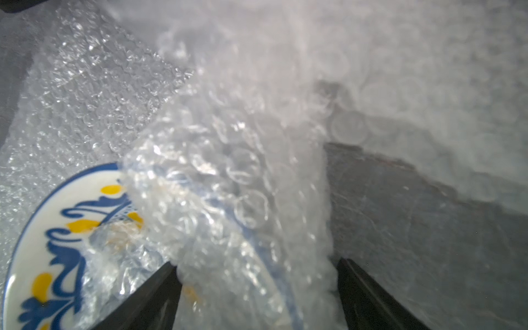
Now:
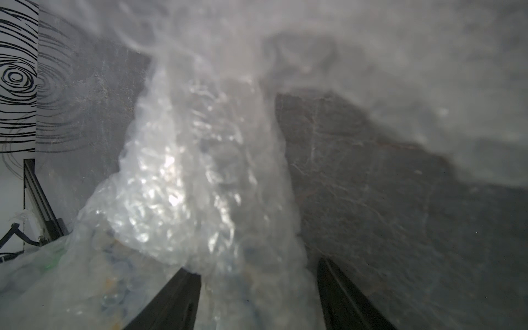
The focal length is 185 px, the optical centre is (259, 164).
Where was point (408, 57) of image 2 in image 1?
[405, 95]
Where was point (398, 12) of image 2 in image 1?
[401, 58]
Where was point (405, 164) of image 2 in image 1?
[397, 180]
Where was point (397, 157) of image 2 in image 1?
[391, 174]
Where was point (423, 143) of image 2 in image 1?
[411, 165]
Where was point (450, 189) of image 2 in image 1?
[427, 203]
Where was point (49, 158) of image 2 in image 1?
out of view
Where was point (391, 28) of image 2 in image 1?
[395, 69]
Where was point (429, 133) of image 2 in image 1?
[416, 157]
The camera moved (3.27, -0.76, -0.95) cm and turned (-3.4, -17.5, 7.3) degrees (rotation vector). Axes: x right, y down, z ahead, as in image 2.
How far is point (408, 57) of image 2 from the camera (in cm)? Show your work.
Same point in image 1: (405, 95)
Lens distortion: small, but non-square pixels can throw off triangulation
Estimated depth ≈ 7.4 cm
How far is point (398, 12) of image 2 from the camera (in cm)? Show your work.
Same point in image 1: (401, 58)
Lens distortion: small, but non-square pixels can throw off triangulation
Estimated depth ≈ 7.5 cm
